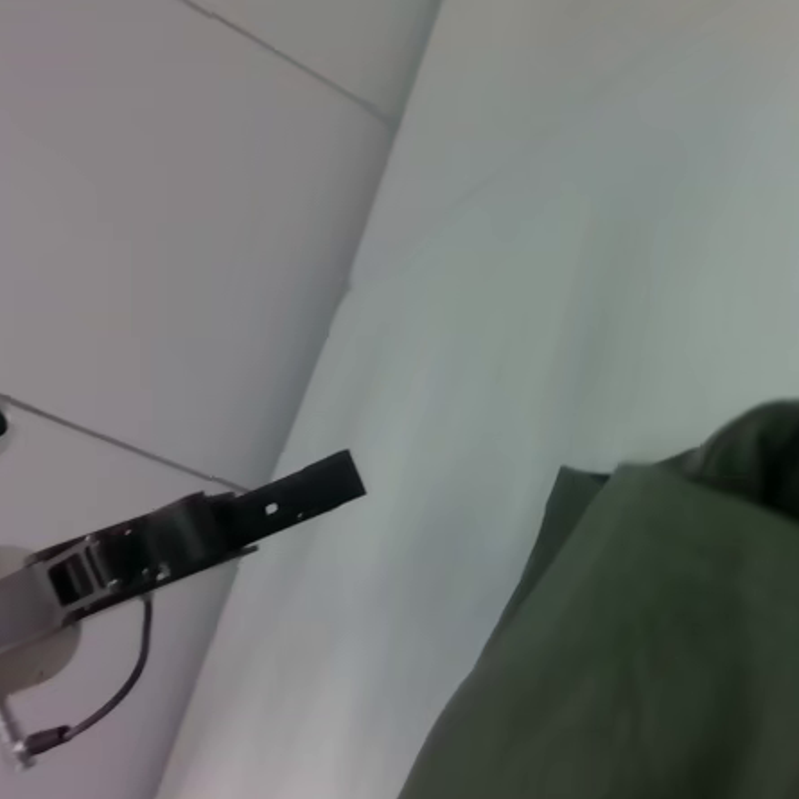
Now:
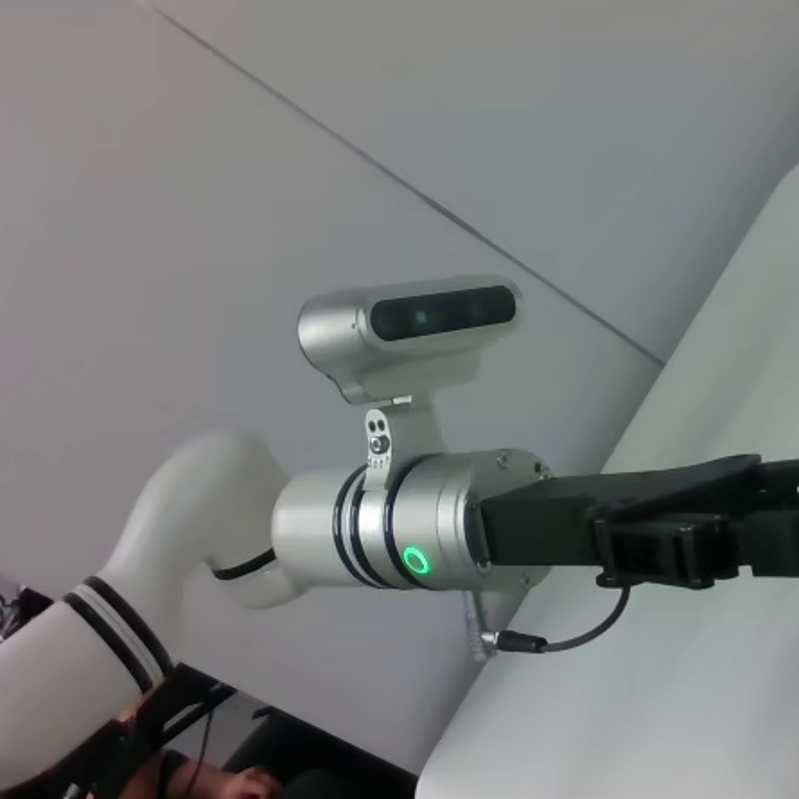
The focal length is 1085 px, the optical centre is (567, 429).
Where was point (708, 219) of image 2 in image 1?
[286, 359]
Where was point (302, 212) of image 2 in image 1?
out of view
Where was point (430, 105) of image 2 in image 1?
out of view
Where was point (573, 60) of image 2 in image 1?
[113, 235]
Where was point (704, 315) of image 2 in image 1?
[295, 440]
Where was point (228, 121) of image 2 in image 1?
out of view
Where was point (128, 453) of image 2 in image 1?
out of view
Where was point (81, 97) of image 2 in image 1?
out of view
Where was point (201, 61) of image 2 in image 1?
out of view
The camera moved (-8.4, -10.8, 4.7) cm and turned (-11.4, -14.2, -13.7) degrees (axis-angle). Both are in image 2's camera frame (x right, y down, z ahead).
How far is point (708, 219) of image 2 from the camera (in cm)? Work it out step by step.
In image 1: (286, 359)
Lens distortion: small
Corrected for the turn = (286, 359) rotated by (11.4, 14.2, 13.7) degrees = (605, 109)
Shift in y = 109 − 219 = -110 px
Pixels from centre = 109 − 429 = -320 px
Depth = (focal length × move down − pixels from centre × move ahead) ÷ shift = (1085 × (-10.8) − (-320) × 4.7) ÷ (-110) = (-11718 − (-1504)) ÷ (-110) = -10214 ÷ (-110) = 92.9 cm
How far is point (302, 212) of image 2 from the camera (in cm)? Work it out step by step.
In image 1: out of view, so can't triangulate
Depth by eye ≈ 82.6 cm
